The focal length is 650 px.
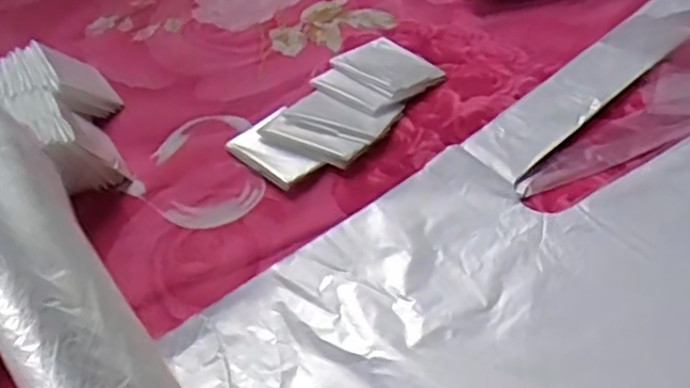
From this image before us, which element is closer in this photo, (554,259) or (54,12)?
(554,259)

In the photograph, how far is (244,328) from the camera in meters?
0.40

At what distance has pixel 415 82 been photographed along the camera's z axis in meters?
0.54

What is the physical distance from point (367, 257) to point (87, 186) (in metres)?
0.23

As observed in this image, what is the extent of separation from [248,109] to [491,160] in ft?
0.69

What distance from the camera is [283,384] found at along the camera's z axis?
37.1 centimetres

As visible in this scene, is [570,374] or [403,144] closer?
[570,374]

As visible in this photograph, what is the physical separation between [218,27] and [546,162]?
1.210 feet

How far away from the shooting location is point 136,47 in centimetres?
64.5

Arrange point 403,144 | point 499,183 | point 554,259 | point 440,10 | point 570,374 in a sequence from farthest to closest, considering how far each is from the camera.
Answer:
1. point 440,10
2. point 403,144
3. point 499,183
4. point 554,259
5. point 570,374

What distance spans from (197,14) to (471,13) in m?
0.28

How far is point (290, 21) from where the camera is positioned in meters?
0.65

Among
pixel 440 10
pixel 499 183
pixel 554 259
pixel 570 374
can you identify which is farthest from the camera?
pixel 440 10

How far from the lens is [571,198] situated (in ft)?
1.48

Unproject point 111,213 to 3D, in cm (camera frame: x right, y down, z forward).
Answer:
(-17.3, 1.5, 48.0)

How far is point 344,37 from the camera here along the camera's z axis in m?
0.63

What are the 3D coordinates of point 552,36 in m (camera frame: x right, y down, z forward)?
(0.187, -0.142, 0.585)

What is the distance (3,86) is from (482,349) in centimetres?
43.4

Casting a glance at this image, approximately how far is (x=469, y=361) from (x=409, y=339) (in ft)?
0.12

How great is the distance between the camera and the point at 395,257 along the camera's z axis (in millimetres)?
421

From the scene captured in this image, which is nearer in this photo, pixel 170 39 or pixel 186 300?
pixel 186 300

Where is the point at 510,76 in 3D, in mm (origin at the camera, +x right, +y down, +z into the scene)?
(141, -101, 553)

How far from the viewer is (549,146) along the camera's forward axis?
48.6cm
